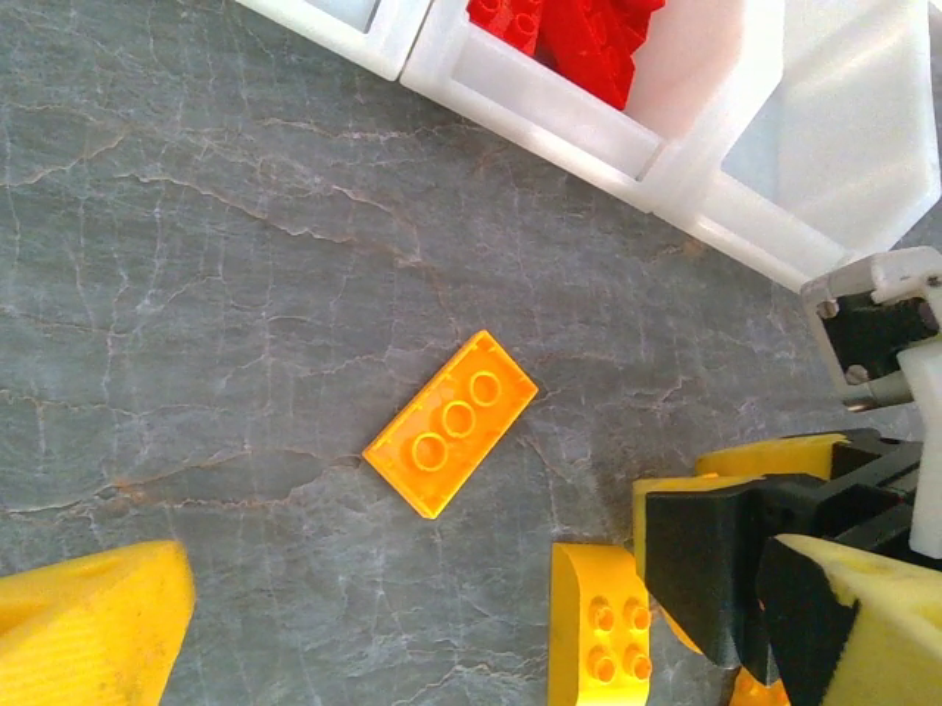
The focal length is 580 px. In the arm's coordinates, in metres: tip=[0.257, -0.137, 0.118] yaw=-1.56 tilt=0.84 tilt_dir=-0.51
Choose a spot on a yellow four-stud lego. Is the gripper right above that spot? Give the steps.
Yellow four-stud lego: pixel (601, 625)
Going straight down, the gripper lands at: (311, 537)
Error right in the image ≈ 0.098 m
Error up in the image ≈ -0.031 m
Image right, in the arm's axes = (cos(yaw), sin(yaw)) = (cos(-1.56), sin(-1.56)) = (0.011, -1.000)
Image up, in the arm's axes = (-sin(yaw), cos(yaw)) = (1.000, 0.011)
Move = error right · image right + error up · image up = 0.098 · (0.011, -1.000) + (-0.031) · (1.000, 0.011) = (-0.030, -0.098) m
Target = tip + move = (0.257, -0.137) + (-0.030, -0.098) = (0.227, -0.235) m
Length of the move = √((-0.030)² + (-0.098)²) = 0.102 m
Lined up (within 0.02 m)? 0.102 ≥ 0.02, so no
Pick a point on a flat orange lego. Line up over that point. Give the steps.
Flat orange lego: pixel (451, 424)
Going straight down, the gripper lands at: (311, 537)
Error right in the image ≈ 0.044 m
Error up in the image ≈ 0.038 m
Image right, in the arm's axes = (cos(yaw), sin(yaw)) = (cos(-1.56), sin(-1.56)) = (0.011, -1.000)
Image up, in the arm's axes = (-sin(yaw), cos(yaw)) = (1.000, 0.011)
Move = error right · image right + error up · image up = 0.044 · (0.011, -1.000) + 0.038 · (1.000, 0.011) = (0.038, -0.044) m
Target = tip + move = (0.257, -0.137) + (0.038, -0.044) = (0.295, -0.181) m
Length of the move = √(0.038² + (-0.044)²) = 0.058 m
Lined up to begin with (within 0.02 m)? 0.058 ≥ 0.02, so no
